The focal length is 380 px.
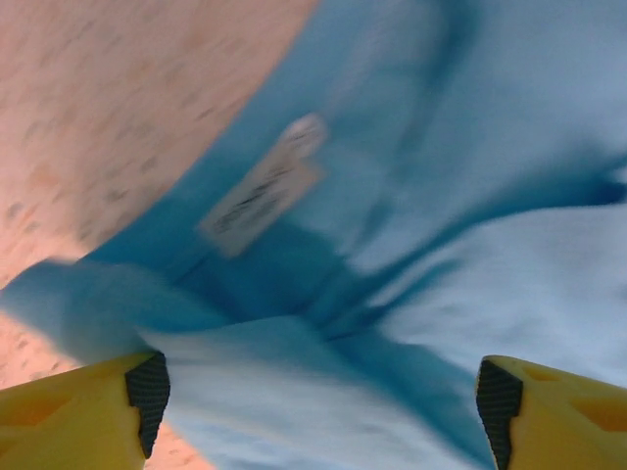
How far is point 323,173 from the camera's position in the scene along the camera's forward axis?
12.6 cm

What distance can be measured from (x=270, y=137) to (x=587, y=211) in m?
0.12

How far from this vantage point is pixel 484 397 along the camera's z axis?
0.09m

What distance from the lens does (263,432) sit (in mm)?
119

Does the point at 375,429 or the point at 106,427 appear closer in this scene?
the point at 106,427

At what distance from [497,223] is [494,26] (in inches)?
2.60

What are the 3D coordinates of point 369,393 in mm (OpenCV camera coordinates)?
(17, 49, 118)

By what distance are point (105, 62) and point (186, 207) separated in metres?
0.05

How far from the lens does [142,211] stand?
12.3 centimetres

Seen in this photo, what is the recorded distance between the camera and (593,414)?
0.07 meters

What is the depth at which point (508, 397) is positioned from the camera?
7.8 centimetres

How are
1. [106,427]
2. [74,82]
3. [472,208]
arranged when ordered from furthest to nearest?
[472,208]
[74,82]
[106,427]

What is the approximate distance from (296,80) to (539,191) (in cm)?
9.4

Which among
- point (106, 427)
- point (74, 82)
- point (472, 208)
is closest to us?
point (106, 427)

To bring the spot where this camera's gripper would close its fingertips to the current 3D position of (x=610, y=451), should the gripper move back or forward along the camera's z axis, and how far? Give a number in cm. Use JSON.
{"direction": "back", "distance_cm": 4.0}

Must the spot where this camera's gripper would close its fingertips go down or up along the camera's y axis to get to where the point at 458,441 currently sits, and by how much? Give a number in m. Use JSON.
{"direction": "down", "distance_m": 0.043}

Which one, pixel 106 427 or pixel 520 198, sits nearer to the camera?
pixel 106 427

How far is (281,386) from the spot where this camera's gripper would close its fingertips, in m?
0.02

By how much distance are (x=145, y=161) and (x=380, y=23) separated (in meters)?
0.09

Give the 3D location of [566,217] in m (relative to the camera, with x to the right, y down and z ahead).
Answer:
(0.094, -0.006, 0.140)

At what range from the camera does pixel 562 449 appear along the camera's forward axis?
2.42 inches

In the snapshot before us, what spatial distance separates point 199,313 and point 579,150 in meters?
0.14

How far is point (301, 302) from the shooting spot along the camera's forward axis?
13.1 cm

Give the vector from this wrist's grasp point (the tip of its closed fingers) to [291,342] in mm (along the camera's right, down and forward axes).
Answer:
(-7, -5, 12)

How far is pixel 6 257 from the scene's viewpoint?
0.12 metres

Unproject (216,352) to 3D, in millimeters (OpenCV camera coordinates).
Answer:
(-25, 30, 97)
